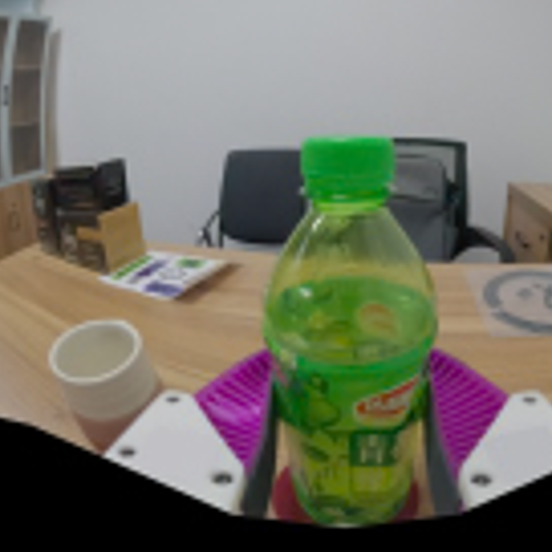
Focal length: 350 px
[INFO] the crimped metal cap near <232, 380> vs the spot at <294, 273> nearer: no crimped metal cap in this image
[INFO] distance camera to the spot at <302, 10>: 1234 mm
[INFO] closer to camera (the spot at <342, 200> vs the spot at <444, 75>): the spot at <342, 200>
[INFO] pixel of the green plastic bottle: <351, 351>
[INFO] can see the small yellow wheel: nope
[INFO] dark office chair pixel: <265, 192>
